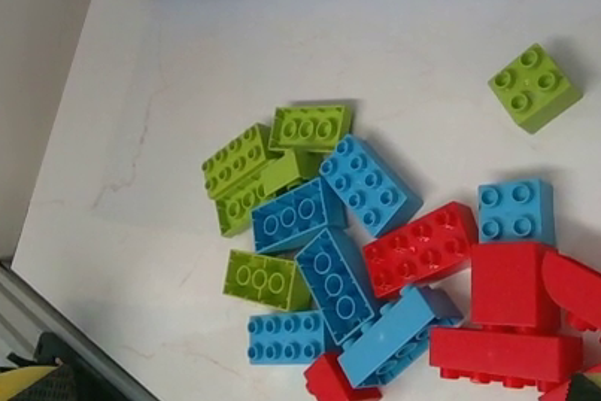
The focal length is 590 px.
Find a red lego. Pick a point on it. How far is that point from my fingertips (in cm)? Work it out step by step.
Where the fingertips would meet: at (320, 397), depth ≈ 9.4 cm
Red lego: at (428, 248), depth ≈ 31.4 cm
Forward = object depth − fingertip depth = 31.4 − 9.4 = 22.0 cm
Right of the fingertips ≈ 6.1 cm
Down from the fingertips ≈ -0.1 cm
Distance = √(forward² + right² + down²) = √(22.0² + 6.1² + (-0.1)²) = 22.8 cm
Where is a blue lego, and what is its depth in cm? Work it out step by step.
Location: (379, 199)
Edge pixels: (349, 206), (388, 167)
Size in the image = √((388 − 349)² + (206 − 167)²) = 55 px
Actual size ≈ 3.3 cm
Depth = focal length × actual size / size in the image = 590 × 3.3 / 55 = 35.4 cm
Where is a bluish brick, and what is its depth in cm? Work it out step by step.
Location: (395, 340)
Edge pixels: (349, 377), (443, 294)
Size in the image = √((443 − 349)² + (377 − 294)²) = 125 px
Actual size ≈ 6.7 cm
Depth = focal length × actual size / size in the image = 590 × 6.7 / 125 = 31.6 cm
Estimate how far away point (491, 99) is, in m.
0.327
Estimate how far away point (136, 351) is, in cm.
49.9
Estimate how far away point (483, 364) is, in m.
0.269
